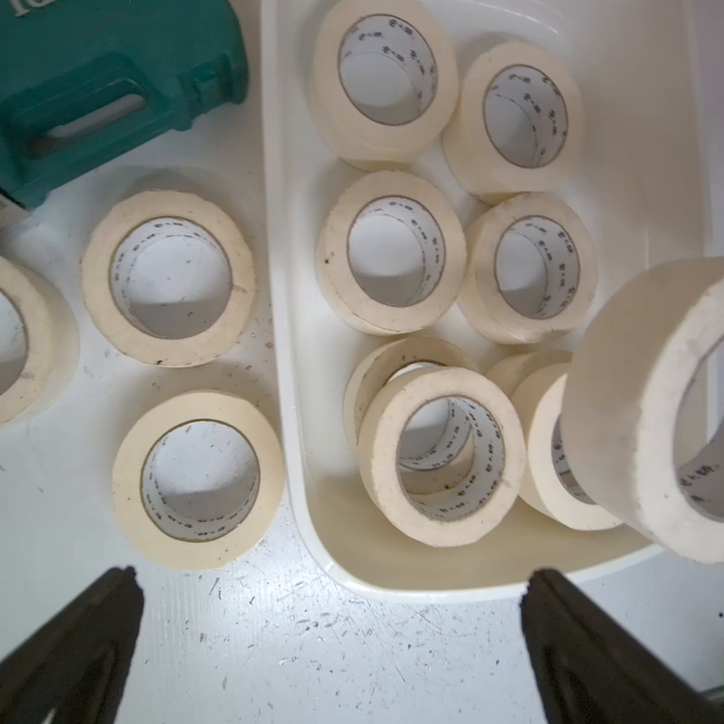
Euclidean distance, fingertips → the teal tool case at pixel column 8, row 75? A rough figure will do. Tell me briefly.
Around 0.33 m, I'd say.

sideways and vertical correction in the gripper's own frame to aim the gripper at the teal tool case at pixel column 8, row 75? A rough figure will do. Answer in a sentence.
Shift 0.20 m left and 0.12 m up.

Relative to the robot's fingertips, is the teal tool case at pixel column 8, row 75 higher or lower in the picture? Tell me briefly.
The teal tool case at pixel column 8, row 75 is higher in the picture.

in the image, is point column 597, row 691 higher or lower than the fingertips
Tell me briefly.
In the image, point column 597, row 691 appears lower than the fingertips.

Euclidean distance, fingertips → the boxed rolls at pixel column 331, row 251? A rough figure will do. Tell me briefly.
Around 0.24 m, I'd say.

